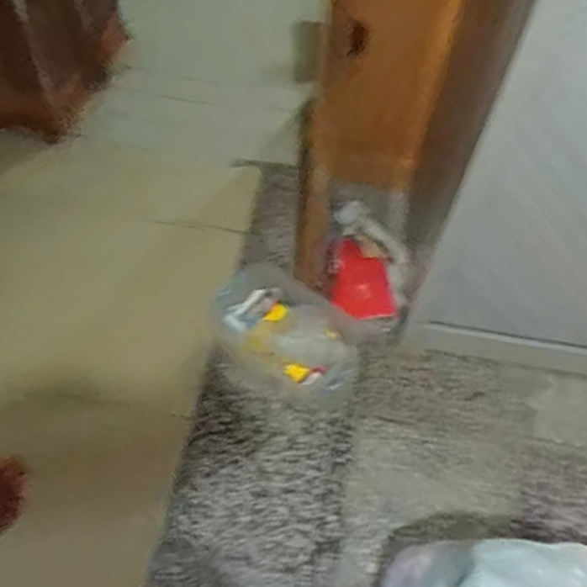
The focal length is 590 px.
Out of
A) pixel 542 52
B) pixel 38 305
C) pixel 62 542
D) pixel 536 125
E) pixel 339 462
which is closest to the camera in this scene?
pixel 542 52

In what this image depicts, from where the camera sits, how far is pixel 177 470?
137.3 cm

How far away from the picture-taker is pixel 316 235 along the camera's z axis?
159.9 centimetres

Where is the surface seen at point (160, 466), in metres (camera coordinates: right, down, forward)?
(-0.310, 0.402, 1.374)

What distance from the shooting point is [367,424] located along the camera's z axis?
146.0 cm

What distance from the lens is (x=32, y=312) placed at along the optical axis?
183.0cm

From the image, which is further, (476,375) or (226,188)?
(226,188)

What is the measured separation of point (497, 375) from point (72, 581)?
1109 mm

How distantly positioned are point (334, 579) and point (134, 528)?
448 mm

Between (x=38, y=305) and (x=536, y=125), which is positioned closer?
(x=536, y=125)

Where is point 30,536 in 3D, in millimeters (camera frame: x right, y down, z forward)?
(-555, 513, 1249)

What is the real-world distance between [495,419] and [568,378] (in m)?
0.24

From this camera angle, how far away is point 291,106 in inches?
83.21

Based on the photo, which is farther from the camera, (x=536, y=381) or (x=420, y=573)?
(x=536, y=381)

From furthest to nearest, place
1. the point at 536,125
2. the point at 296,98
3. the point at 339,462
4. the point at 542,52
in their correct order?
the point at 296,98
the point at 339,462
the point at 536,125
the point at 542,52

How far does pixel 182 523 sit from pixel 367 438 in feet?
1.54

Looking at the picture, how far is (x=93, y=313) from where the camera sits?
187.3 cm

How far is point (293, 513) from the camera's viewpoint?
1.34 meters

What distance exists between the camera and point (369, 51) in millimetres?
1887

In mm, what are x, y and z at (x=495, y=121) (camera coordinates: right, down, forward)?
(338, -287, 987)

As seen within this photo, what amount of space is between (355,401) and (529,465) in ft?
1.45

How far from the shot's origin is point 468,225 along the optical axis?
121.4 cm

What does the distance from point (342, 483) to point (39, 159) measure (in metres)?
1.38
